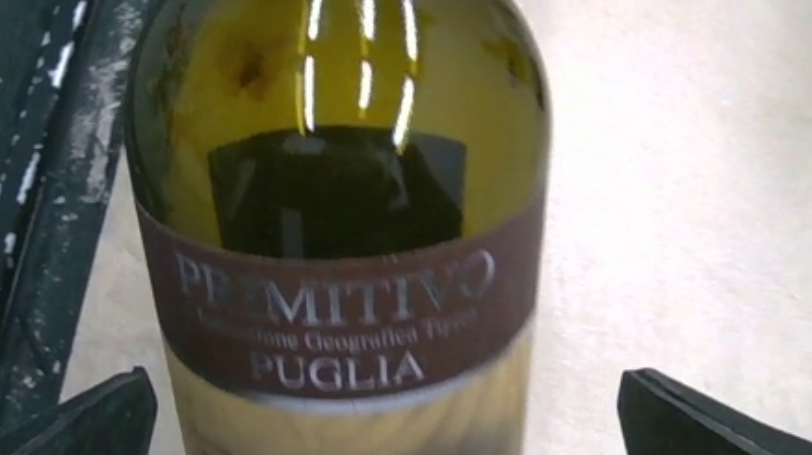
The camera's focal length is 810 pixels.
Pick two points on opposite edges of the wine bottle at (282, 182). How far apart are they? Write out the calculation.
Actual span ≈ 6.6 cm
Endpoints: (132, 182), (545, 182)
Apparent span = 545 − 132 = 413 px
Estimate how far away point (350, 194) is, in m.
0.113
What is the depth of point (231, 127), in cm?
11.4
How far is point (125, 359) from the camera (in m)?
0.269
